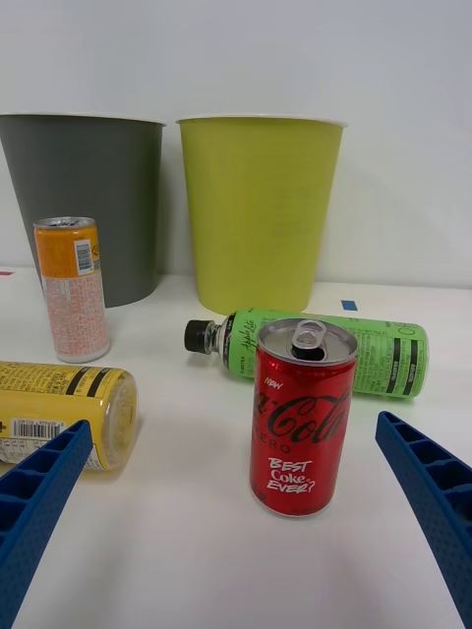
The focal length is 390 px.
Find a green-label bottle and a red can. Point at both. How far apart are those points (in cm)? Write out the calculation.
Green-label bottle: pixel (379, 356), depth ≈ 30.7 cm
Red can: pixel (303, 415), depth ≈ 18.9 cm
Difference across the image ≈ 8.3 cm
Depth difference = 30.7 - 18.9 = 11.8 cm
Straight-line distance = sqrt(difference across the image^2 + depth difference^2) = sqrt(8.3^2 + 11.8^2) = 14.4 cm
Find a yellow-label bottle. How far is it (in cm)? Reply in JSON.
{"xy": [65, 413], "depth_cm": 22.0}
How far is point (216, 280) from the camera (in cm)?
48.6
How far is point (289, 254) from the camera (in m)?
0.458
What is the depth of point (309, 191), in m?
0.427
